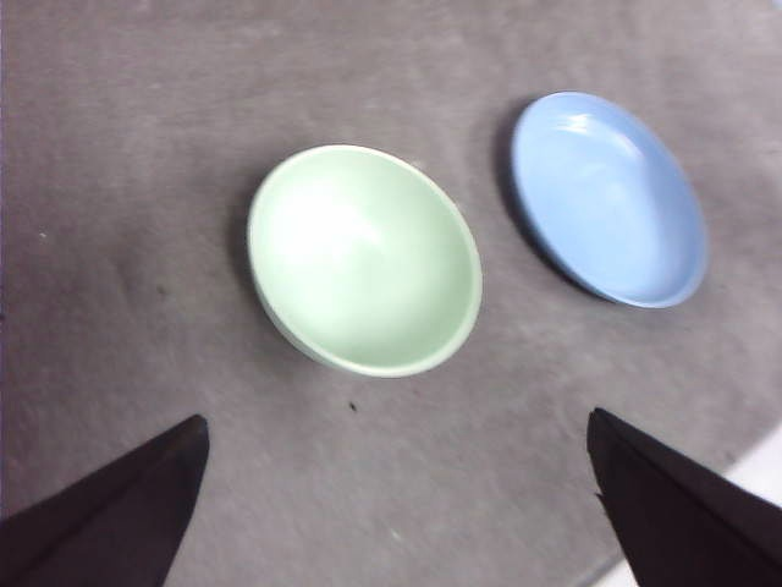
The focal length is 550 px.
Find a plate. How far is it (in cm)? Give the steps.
Position in the image: (607, 197)
Endpoints: (519, 116), (695, 291)
Apparent size = √((695 - 519)² + (291 - 116)²) = 248 px
Physical size ≈ 21.0 cm
Depth = focal length · physical size / apparent size = 550 · 21.0 / 248 = 46.6 cm
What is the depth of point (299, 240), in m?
0.330
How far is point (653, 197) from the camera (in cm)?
51.9
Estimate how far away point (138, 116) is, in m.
0.334
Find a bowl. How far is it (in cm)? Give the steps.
Position in the image: (365, 258)
Endpoints: (246, 231), (481, 290)
Apparent size = √((481 - 246)² + (290 - 231)²) = 242 px
Physical size ≈ 14.2 cm
Depth = focal length · physical size / apparent size = 550 · 14.2 / 242 = 32.3 cm
